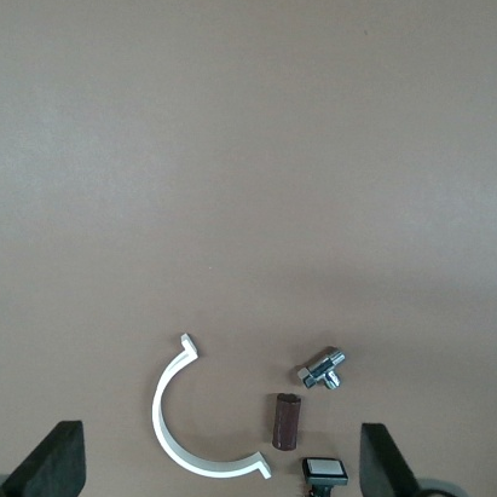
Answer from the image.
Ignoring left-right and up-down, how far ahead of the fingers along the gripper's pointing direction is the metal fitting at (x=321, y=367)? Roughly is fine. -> approx. 0.38 metres
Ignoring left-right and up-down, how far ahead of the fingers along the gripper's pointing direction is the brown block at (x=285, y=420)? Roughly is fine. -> approx. 0.38 metres
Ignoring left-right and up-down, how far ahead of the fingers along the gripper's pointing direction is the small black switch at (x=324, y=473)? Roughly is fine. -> approx. 0.38 metres
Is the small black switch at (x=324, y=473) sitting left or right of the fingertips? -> right
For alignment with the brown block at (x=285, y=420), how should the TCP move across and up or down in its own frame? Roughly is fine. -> right by 0.05 metres; down by 0.15 metres
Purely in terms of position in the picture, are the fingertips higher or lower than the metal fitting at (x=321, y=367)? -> lower
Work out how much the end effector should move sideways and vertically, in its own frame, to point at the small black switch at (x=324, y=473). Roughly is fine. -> right by 0.10 metres; down by 0.21 metres
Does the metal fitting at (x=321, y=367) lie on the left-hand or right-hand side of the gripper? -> right
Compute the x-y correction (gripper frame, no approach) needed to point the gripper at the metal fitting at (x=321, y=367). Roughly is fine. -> right by 0.09 metres; down by 0.08 metres
